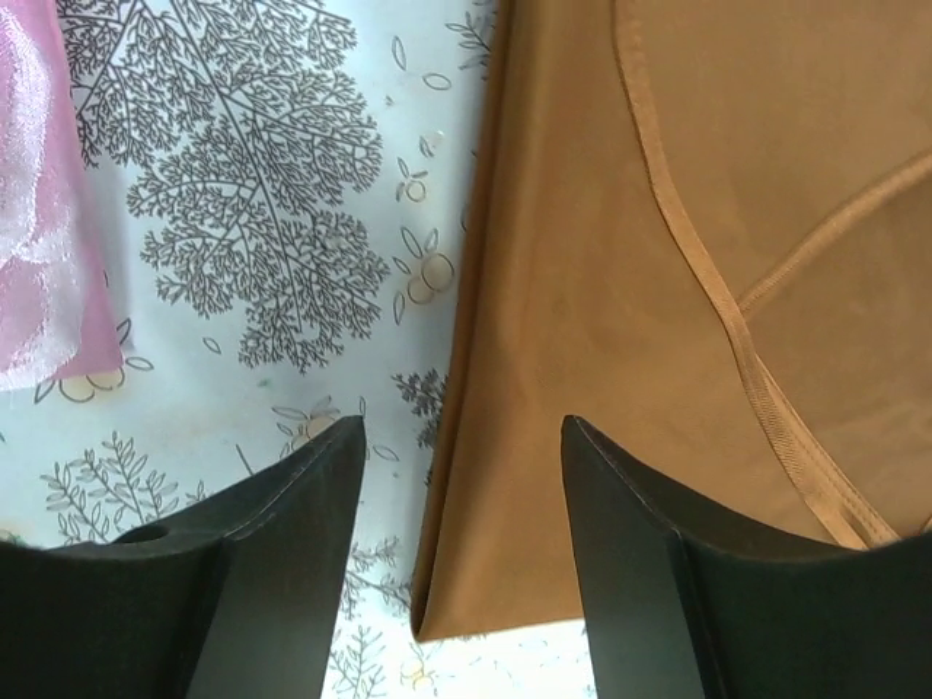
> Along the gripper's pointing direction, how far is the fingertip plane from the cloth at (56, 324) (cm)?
roughly 1.0 cm
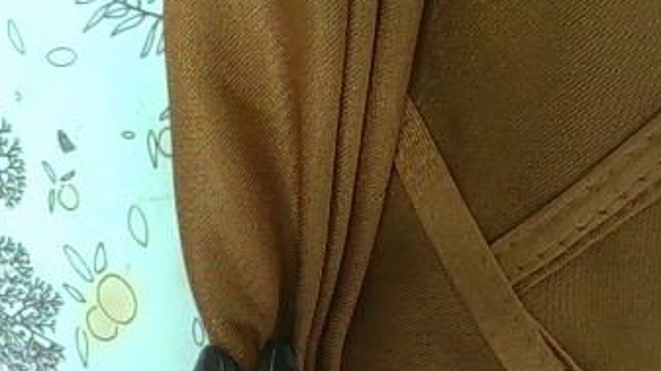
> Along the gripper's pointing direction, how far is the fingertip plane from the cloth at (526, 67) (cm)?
roughly 2.4 cm
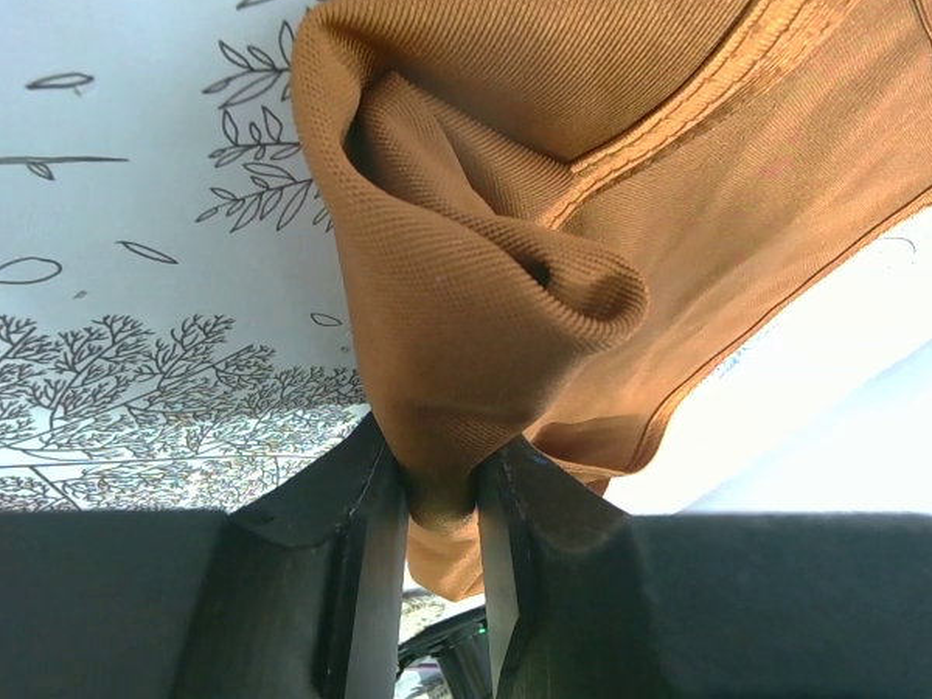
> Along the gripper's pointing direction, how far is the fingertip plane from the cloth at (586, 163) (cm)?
roughly 1.2 cm
